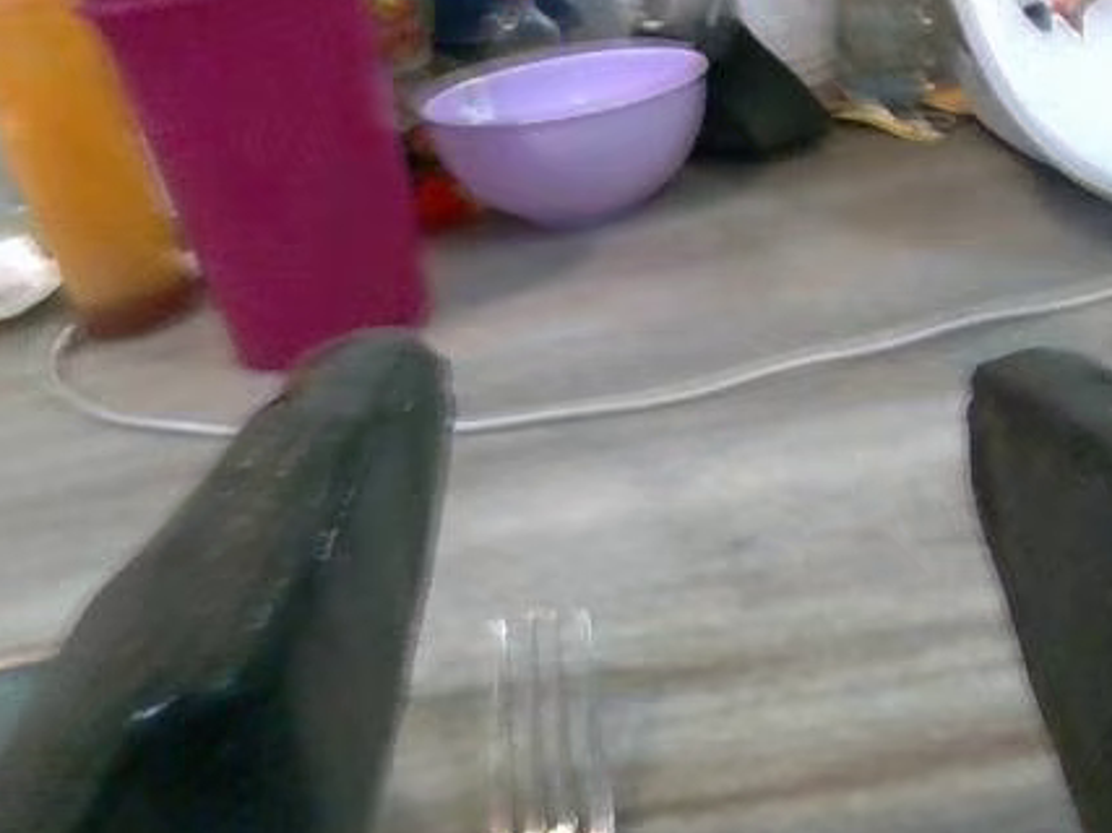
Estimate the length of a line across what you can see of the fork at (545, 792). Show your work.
Real size ≈ 2.5 cm
Opposite edges: (490, 792), (613, 792)
Size in the image = 613 − 490 = 123 px
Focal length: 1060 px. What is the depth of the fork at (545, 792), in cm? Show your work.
Distance from the camera = focal length × real size ÷ size in the image = 1060 × 2.5 ÷ 123 = 21.5 cm
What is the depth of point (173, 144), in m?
0.373
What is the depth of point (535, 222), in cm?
50.0
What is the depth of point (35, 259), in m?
0.561
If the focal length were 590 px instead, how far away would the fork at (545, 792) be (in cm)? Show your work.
Distance from the camera = focal length × real size ÷ size in the image = 590 × 2.5 ÷ 123 = 12.0 cm
